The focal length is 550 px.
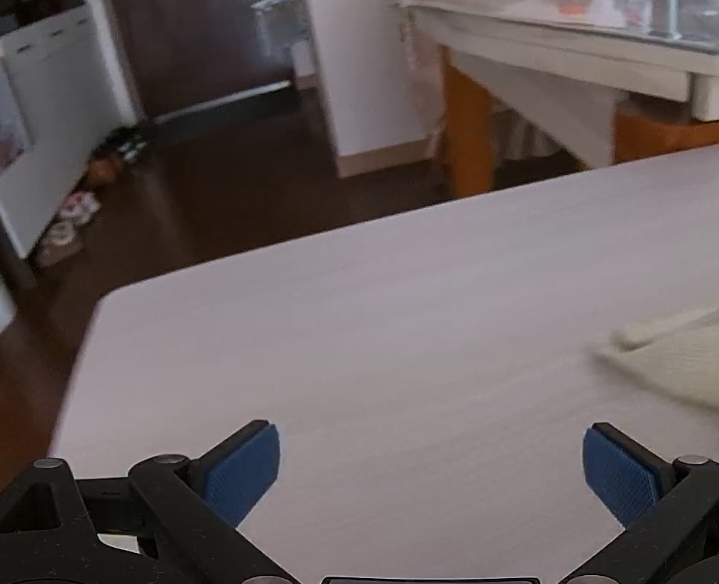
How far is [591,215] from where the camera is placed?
348 mm

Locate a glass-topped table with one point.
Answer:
(687, 21)

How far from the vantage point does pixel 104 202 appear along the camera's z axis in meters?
2.340

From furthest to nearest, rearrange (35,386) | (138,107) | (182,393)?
(138,107)
(35,386)
(182,393)

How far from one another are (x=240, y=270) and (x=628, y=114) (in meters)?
0.358

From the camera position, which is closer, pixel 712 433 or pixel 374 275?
pixel 712 433

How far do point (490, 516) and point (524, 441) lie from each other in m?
0.038

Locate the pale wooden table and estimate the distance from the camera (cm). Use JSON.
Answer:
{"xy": [428, 325], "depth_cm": 29.0}

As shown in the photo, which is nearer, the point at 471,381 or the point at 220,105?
the point at 471,381

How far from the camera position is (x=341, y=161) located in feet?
6.522

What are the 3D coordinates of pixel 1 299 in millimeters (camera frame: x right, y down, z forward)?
(-1241, 21, 1620)

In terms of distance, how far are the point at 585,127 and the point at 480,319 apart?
0.351 metres

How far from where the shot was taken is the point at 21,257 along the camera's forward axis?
176.1 cm

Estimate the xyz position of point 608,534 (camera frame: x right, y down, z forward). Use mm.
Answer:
(88, 89, 172)

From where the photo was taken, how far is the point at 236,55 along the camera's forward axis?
9.938 feet

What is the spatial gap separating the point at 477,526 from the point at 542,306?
13.4cm

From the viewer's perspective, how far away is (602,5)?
1.724 ft

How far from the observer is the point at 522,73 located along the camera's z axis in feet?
2.096

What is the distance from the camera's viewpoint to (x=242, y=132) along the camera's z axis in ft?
8.955
